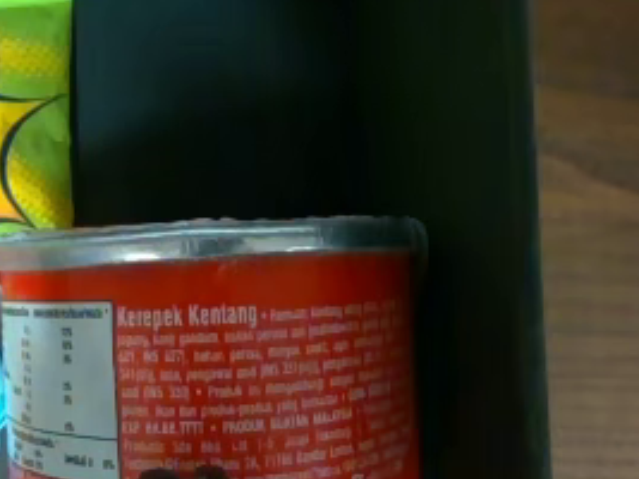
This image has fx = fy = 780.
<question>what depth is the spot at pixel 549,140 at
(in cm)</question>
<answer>Looks like 18.4 centimeters.</answer>
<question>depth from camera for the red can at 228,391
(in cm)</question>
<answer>I'd estimate 9.8 centimeters.</answer>
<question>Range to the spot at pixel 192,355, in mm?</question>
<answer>Roughly 97 millimeters.</answer>
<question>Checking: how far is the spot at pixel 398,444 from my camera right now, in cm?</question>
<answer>That's 11.2 centimeters.</answer>
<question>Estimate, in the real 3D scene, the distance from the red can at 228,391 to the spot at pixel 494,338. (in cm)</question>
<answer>Around 3.5 centimeters, point to point.</answer>
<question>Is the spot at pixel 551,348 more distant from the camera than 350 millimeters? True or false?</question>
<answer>False</answer>
